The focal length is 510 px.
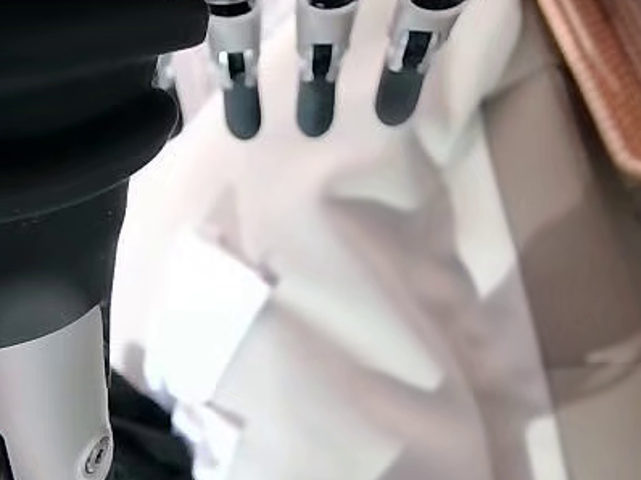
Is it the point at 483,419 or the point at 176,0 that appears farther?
the point at 483,419

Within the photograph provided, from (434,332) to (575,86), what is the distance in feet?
0.72

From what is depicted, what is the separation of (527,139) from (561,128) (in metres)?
0.02

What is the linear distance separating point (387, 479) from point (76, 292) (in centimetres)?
33.1

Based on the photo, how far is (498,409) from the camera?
395 mm

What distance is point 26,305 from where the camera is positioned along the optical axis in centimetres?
5.6

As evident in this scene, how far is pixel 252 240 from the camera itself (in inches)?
14.65

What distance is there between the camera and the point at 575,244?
400 millimetres

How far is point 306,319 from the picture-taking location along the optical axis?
1.197ft

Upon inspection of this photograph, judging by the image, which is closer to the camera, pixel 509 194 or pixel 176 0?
pixel 176 0

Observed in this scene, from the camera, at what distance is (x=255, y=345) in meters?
0.36

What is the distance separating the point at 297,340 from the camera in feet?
1.18

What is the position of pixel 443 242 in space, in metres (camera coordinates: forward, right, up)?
(0.424, 0.097, -0.002)

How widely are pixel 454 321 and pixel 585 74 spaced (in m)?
0.19

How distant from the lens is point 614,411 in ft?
1.23

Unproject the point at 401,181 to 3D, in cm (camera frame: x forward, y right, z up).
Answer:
(40.9, 6.2, 4.6)

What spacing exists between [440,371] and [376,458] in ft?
0.26

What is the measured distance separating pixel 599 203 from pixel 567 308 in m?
0.08

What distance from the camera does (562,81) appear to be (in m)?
0.43

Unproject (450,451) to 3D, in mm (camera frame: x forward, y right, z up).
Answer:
(361, 88, -146)
